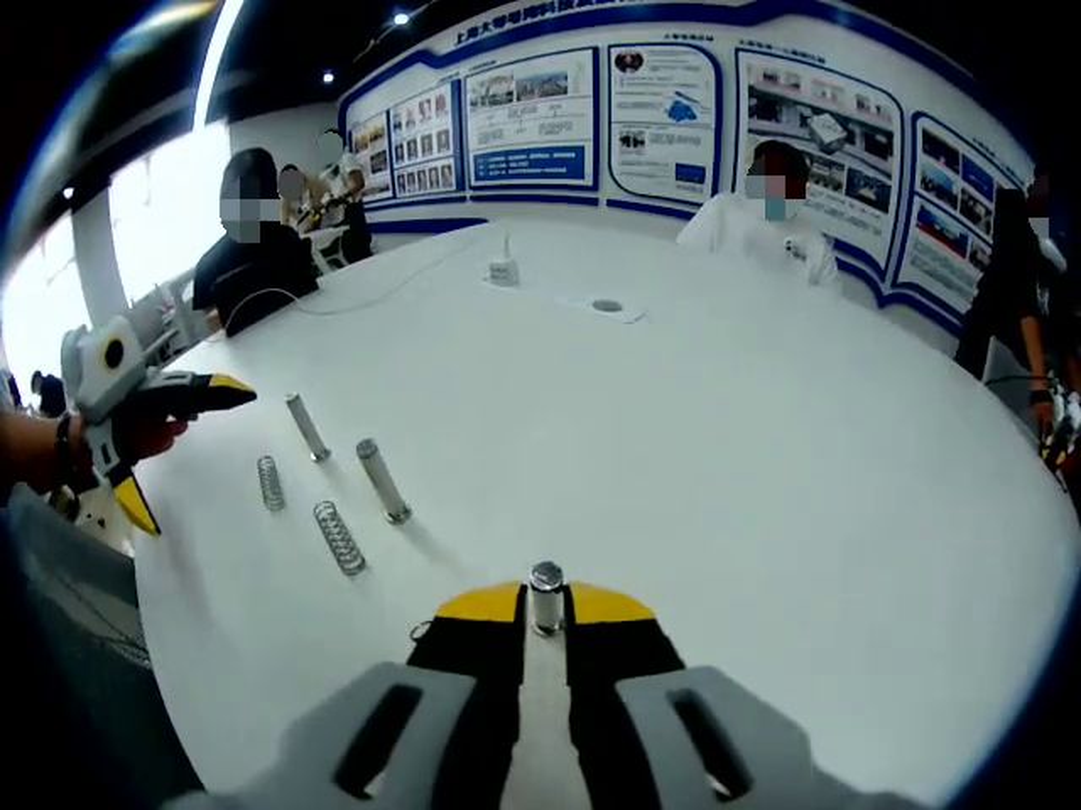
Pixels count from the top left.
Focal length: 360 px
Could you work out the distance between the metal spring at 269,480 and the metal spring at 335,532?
8.0 cm
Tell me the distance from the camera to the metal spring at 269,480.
20.0 cm
